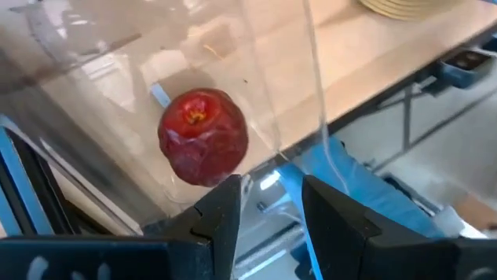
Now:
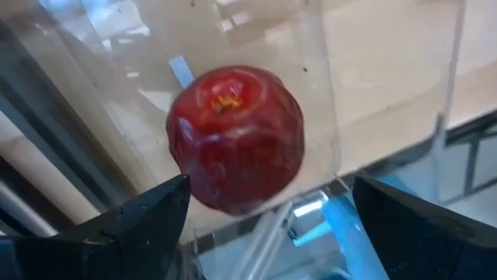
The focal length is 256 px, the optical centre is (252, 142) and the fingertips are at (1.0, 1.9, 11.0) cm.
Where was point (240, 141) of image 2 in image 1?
[208, 140]
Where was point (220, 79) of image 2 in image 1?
[189, 100]
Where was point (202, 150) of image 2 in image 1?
[186, 148]
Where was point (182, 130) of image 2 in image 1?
[171, 137]
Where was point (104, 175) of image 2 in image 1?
[111, 173]
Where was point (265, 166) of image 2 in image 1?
[224, 152]
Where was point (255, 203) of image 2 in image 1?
[222, 176]
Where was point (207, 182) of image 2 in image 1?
[191, 167]
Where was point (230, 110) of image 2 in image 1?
[199, 121]
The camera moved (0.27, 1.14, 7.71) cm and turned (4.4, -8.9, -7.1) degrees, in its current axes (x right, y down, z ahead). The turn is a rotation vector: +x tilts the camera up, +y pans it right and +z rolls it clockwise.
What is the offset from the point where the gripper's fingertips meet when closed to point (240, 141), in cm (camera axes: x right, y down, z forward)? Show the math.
In image 1: (208, 140)
Lens distortion: small
Corrected for the turn = (208, 140) rotated by (-4.4, 8.9, 7.1) degrees = (247, 157)
Parallax in y = 157 - 141 = 16 px
Pixels from centre = 157 - 142 = 15 px
Depth = (focal length * move down - pixels from centre * move ahead) / parallax = (256 * 1.14 - 15 * 7.71) / 16 = (291.84 - 115.65) / 16 = 176.19 / 16 = 11.0 cm
Right of the camera = (x - centre x) * depth / focal length = (240 - 252) * 11.0 / 256 = -0.5 cm
Down from the camera = (y - centre y) * depth / focal length = (141 - 142) * 11.0 / 256 = 0.0 cm
Offset = (right, down, depth) - fingertips = (-0.5, 0.0, 11.0) - (1.0, 1.9, 11.0) = (-1.5, -1.9, 0.0) cm
If I closed now, would that point be between the fingertips? no
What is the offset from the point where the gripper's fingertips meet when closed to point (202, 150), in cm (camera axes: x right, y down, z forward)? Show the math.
In image 1: (186, 148)
Lens distortion: small
Corrected for the turn = (186, 148) rotated by (-4.4, 8.9, 7.1) degrees = (225, 162)
Parallax in x = 225 - 202 = 23 px
Pixels from centre = 225 - 252 = -27 px
Depth = (focal length * move right - pixels from centre * move ahead) / parallax = (256 * 0.27 - (-27) * 7.71) / 23 = (69.12 - (-208.17)) / 23 = 277.29 / 23 = 12.1 cm
Right of the camera = (x - centre x) * depth / focal length = (202 - 252) * 12.1 / 256 = -2.4 cm
Down from the camera = (y - centre y) * depth / focal length = (150 - 142) * 12.1 / 256 = 0.4 cm
Offset = (right, down, depth) - fingertips = (-2.4, 0.4, 12.1) - (1.0, 1.9, 11.0) = (-3.4, -1.5, 1.1) cm
If I closed now, would that point be between the fingertips? maybe
